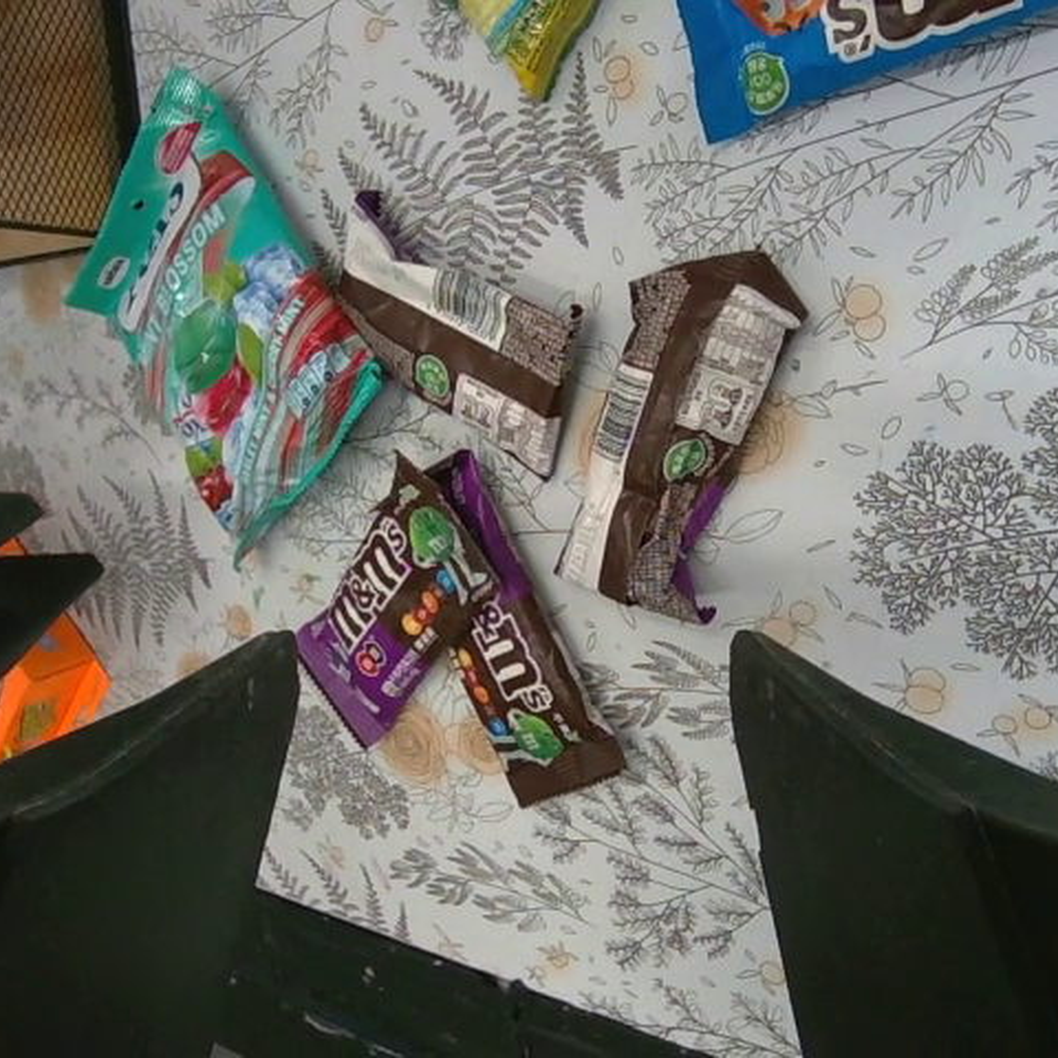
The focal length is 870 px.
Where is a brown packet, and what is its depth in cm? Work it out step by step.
Pixel: (717, 318)
Opposite edges: (625, 603), (733, 253)
Size in the image = √((733 − 625)² + (603 − 253)²) = 366 px
True size ≈ 11.1 cm
Distance from the camera = focal length × true size / size in the image = 870 × 11.1 / 366 = 26.4 cm
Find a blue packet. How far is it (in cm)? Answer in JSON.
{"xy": [770, 56], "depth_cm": 23.5}
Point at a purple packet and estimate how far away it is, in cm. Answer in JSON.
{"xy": [413, 589], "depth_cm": 33.5}
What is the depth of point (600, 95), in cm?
28.0
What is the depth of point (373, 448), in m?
0.365
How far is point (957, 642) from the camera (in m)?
0.255
